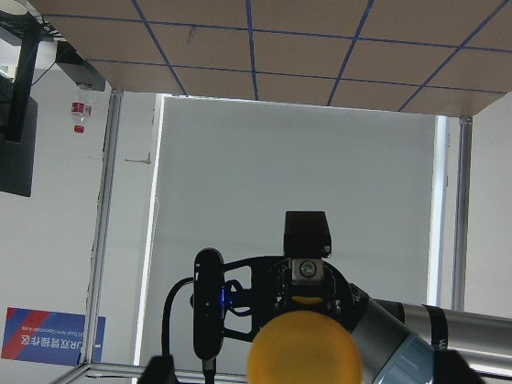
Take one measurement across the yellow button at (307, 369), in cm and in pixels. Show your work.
Actual span ~ 7.5 cm
Opposite edges: (247, 369), (361, 369)
Apparent span = 361 - 247 = 114 px
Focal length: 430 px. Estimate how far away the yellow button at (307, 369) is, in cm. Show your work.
Distance = focal length * actual span / apparent span = 430 * 7.5 / 114 = 28.3 cm
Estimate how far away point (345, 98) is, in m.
1.352
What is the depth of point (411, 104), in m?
1.353
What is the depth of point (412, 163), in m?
2.485
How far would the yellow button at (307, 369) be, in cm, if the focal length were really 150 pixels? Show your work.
Distance = focal length * actual span / apparent span = 150 * 7.5 / 114 = 9.9 cm
